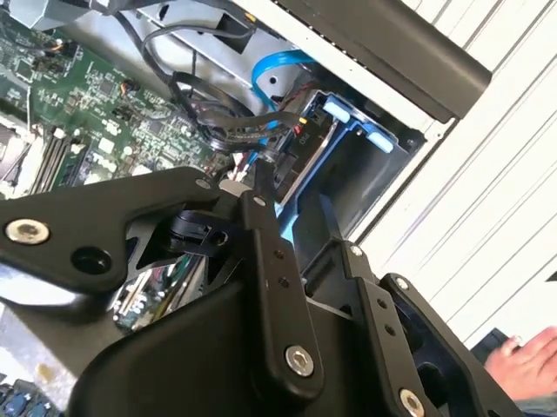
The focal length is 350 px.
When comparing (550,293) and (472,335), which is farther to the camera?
(550,293)

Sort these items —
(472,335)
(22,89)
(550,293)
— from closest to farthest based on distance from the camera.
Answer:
(22,89), (472,335), (550,293)

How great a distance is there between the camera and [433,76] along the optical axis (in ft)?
0.60

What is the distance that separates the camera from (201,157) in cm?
35.8

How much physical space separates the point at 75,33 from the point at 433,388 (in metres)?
0.41

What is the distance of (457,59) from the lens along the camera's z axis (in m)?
0.18

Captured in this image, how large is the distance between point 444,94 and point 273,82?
12.3 cm

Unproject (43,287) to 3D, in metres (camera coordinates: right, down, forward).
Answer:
(-0.042, 0.015, 0.062)

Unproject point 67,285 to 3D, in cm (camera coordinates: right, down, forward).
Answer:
(-3.8, 1.4, 6.2)

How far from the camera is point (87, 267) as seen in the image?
0.07m

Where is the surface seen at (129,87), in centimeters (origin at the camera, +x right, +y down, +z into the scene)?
(-14.2, -11.5, 32.8)

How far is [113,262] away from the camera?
0.07m

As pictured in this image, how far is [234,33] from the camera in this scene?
244 mm

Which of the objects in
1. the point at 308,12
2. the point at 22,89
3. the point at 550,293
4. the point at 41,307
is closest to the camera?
the point at 41,307

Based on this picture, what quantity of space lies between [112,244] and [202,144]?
0.29 m

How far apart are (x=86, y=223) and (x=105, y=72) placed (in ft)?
1.05

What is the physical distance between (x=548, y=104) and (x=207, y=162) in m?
0.34

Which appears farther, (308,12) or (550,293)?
(550,293)

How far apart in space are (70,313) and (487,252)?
0.42 metres

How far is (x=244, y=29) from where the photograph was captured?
24.2 centimetres

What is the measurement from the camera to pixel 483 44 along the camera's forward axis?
316 mm

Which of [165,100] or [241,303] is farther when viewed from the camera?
[165,100]

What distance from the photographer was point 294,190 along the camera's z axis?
9.16 inches
